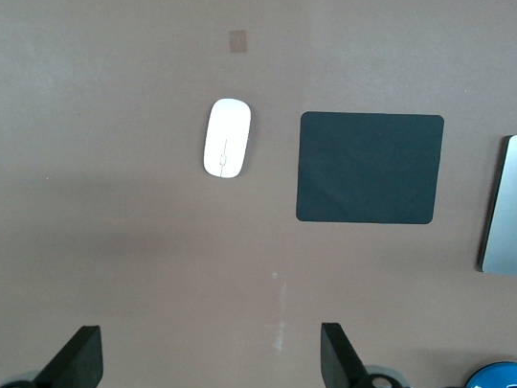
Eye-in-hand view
The span of the white mouse along its longest direction is one hundred twelve millimetres.
